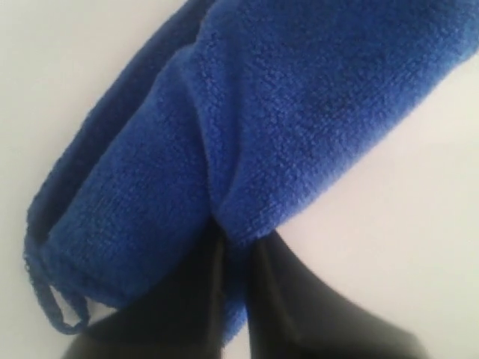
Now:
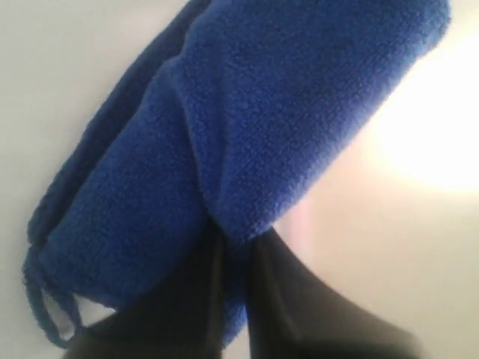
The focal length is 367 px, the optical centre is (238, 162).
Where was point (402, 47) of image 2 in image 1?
moved
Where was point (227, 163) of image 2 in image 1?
moved
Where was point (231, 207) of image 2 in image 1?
moved
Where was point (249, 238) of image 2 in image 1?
on the gripper
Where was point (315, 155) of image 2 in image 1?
moved
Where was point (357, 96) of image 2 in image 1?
moved
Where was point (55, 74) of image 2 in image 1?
hidden
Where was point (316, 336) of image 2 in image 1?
on the gripper
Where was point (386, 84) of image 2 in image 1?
moved
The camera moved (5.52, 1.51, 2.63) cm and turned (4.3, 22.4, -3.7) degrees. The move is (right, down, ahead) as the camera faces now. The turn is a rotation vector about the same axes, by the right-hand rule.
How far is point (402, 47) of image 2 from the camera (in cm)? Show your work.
Match in image 1: it moved, so can't triangulate
Depth by eye ~ 10.4 cm
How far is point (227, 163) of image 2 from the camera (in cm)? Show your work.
Match in image 1: it moved, so can't triangulate
Depth by eye ~ 10.5 cm
